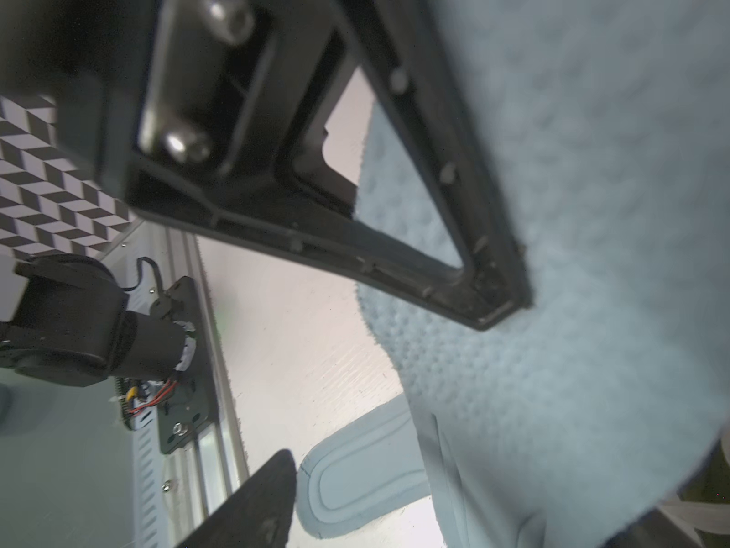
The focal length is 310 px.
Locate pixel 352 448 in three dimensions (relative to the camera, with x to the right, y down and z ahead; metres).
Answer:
(-0.009, 0.131, 0.245)

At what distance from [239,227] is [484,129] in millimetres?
51

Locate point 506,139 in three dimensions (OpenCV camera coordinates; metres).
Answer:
(0.022, -0.019, 0.046)

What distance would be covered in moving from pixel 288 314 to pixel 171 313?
185mm

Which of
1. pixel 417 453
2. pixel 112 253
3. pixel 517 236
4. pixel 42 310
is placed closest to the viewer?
pixel 517 236

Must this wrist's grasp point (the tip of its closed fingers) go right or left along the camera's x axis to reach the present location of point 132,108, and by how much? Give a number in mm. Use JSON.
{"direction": "left", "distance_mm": 52}

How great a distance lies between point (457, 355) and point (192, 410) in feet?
1.154

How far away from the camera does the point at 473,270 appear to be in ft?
0.194

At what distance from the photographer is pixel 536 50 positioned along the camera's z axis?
3.9 centimetres

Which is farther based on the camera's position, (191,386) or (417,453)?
(191,386)

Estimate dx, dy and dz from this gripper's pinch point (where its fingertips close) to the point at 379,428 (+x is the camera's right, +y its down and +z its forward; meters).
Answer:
(-0.003, 0.062, 0.149)

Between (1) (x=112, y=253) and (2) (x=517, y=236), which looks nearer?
(2) (x=517, y=236)

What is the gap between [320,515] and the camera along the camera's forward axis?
0.239 m

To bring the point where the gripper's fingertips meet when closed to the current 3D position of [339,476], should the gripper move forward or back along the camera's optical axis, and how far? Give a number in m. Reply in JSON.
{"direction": "forward", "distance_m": 0.150}

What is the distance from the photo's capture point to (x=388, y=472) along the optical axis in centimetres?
22.6

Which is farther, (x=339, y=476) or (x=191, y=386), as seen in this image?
(x=191, y=386)

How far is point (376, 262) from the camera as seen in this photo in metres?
0.067

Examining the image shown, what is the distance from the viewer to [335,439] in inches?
9.99

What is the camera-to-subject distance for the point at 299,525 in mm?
247

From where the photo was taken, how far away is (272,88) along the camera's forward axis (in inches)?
2.14

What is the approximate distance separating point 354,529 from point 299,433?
3.32 inches

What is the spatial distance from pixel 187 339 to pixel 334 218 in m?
0.381

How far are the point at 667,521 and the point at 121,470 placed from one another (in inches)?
18.50

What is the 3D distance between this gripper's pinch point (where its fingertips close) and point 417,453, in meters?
0.149

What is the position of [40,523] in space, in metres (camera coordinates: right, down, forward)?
(-0.370, 0.268, 0.393)

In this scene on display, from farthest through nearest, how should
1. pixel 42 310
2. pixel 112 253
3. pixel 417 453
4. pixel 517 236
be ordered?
pixel 112 253, pixel 42 310, pixel 417 453, pixel 517 236

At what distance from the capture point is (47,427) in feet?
1.502
